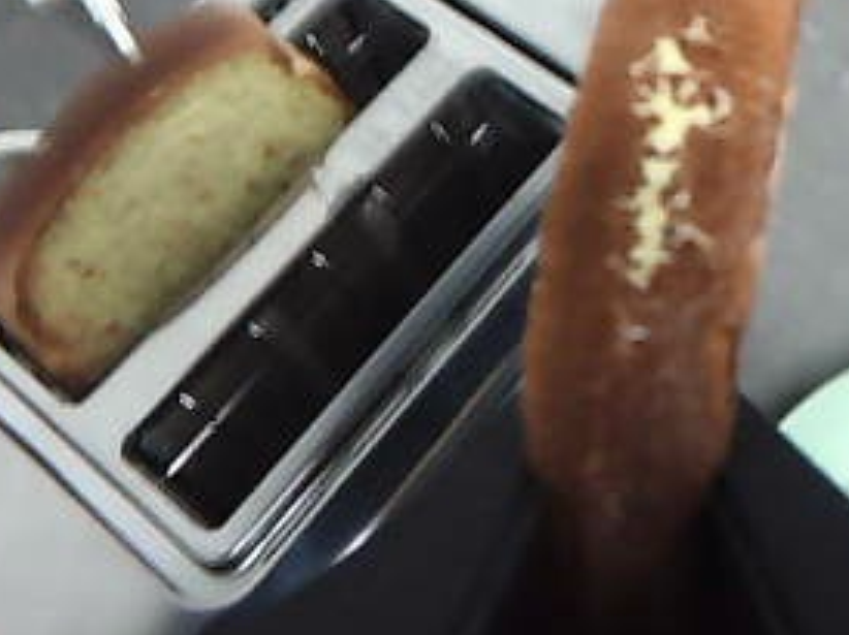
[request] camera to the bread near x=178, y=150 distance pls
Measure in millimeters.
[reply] That's 373 mm.
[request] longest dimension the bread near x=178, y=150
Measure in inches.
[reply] 4 in, roughly.
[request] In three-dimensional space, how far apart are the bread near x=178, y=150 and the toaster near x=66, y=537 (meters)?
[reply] Close to 0.10 m.
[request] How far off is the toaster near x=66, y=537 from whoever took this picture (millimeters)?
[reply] 353 mm.
